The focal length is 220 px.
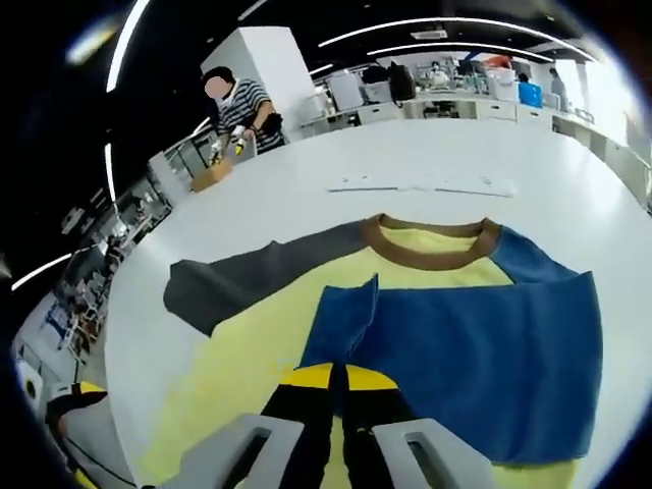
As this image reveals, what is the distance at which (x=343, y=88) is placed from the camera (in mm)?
1702

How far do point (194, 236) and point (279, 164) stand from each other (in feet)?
1.223

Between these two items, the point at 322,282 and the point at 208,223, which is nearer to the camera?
the point at 322,282

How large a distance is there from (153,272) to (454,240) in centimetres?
66.2

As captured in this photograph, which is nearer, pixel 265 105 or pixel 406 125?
pixel 406 125

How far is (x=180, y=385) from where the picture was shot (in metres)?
0.157

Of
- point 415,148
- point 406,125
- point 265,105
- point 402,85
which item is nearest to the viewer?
point 415,148

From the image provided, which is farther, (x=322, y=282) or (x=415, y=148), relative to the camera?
(x=415, y=148)

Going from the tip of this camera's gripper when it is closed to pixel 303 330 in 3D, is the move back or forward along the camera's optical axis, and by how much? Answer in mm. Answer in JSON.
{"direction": "forward", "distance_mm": 32}

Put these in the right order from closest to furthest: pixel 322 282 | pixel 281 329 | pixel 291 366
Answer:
pixel 291 366 < pixel 281 329 < pixel 322 282

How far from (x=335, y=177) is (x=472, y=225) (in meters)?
0.280

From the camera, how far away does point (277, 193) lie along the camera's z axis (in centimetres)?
44.5

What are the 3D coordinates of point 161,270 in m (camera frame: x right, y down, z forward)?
(-0.432, 0.020, 0.411)

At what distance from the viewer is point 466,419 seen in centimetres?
8.0

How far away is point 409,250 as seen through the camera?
0.629ft

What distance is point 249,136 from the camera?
1.127m

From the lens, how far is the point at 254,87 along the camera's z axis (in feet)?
3.370

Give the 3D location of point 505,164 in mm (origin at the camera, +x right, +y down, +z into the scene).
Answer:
(295, -169, 256)

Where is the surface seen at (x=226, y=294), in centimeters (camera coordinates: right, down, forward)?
(-12.8, 3.9, 23.2)

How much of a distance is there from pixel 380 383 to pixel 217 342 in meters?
0.167

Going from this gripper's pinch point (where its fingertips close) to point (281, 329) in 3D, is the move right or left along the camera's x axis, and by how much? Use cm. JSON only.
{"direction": "left", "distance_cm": 5.5}

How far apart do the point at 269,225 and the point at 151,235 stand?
3.580 ft

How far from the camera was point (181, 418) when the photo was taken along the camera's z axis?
5.01 inches

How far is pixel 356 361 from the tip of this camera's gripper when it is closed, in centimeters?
1.0

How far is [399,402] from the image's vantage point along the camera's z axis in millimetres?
69

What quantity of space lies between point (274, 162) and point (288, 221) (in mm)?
541

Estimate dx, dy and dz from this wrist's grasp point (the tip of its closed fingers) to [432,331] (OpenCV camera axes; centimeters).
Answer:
(5.3, -1.0, 0.0)
